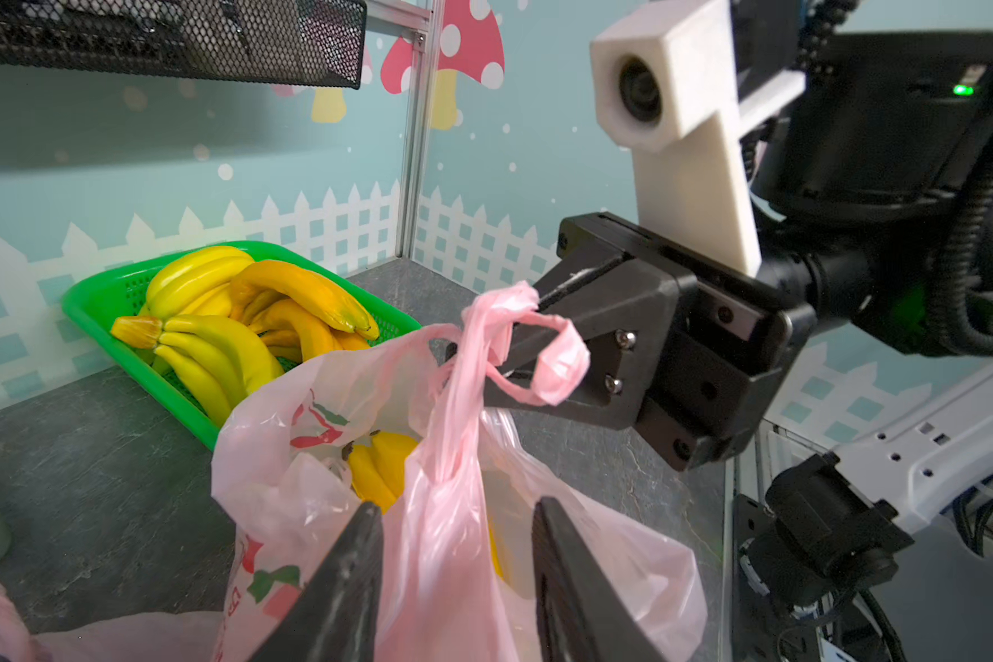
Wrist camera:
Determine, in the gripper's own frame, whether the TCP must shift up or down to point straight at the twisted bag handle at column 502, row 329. Up.
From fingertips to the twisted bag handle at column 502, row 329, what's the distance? About 5.9 cm.
